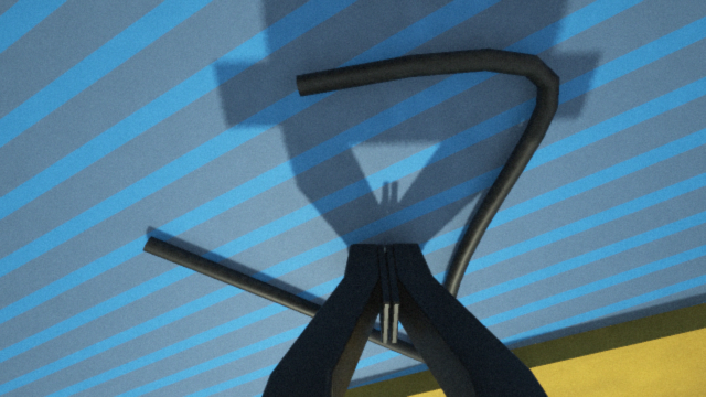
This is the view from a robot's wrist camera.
- Using depth, how far is the surface at (566, 202) from the surface at (674, 392)?
[A] 6 inches
[B] 8 inches
- [A]
- Using depth, how far is the surface at (6, 199) from the surface at (337, 62)?
[A] 5 inches
[B] 2 inches
- [A]
- Using depth, how far is the surface at (665, 236) from the surface at (493, 172)?
- 3 inches
